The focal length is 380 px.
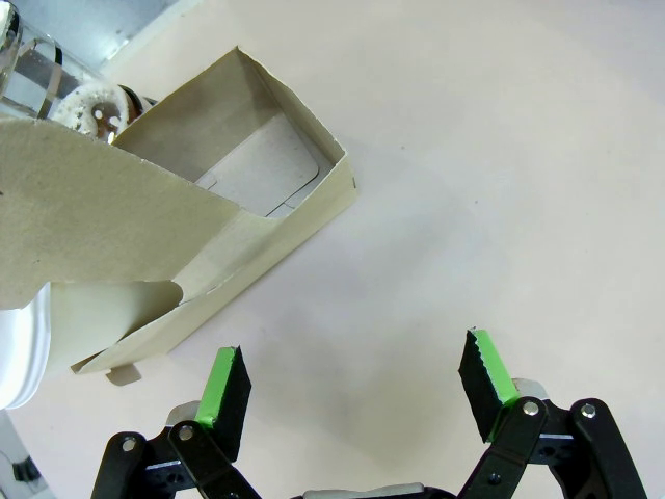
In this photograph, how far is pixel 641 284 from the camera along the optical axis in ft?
0.685

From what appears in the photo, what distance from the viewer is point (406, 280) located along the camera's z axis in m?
0.235

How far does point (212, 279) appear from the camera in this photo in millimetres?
182

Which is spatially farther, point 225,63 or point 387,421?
point 387,421

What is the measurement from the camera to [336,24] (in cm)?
25.2

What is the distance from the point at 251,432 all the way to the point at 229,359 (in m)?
0.155

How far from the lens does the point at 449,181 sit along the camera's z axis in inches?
9.22

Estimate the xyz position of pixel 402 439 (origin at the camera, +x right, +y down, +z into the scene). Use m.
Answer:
(0.047, 0.123, 0.228)

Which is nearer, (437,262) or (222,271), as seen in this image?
(222,271)

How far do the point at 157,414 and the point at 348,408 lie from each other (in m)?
0.150

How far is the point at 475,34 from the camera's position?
236mm

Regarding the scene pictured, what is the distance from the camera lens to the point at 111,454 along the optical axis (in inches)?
3.03

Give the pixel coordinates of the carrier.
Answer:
[244,203]

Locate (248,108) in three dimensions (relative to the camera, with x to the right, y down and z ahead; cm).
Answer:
(-5.3, -9.2, 22.2)

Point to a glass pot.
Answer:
(47, 73)

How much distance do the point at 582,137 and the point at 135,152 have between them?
0.967ft

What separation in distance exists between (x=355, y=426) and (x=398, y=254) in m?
0.118

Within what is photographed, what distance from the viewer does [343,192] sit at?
206mm
